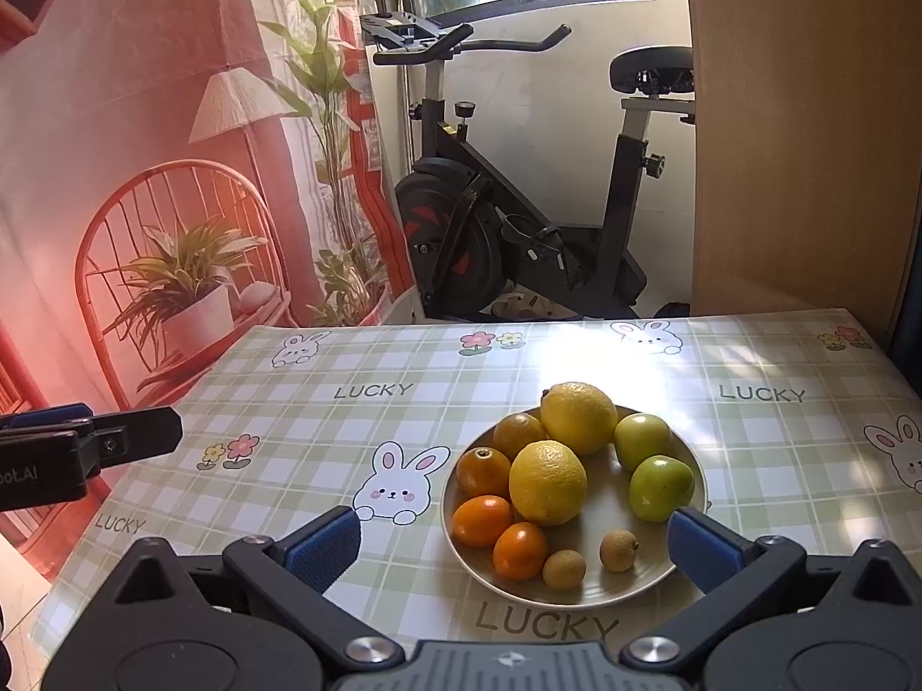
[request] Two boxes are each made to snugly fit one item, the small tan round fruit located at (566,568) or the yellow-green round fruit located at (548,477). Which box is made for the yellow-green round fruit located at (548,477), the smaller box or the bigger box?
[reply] The bigger box.
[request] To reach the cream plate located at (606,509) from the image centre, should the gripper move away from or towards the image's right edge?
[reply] Towards.
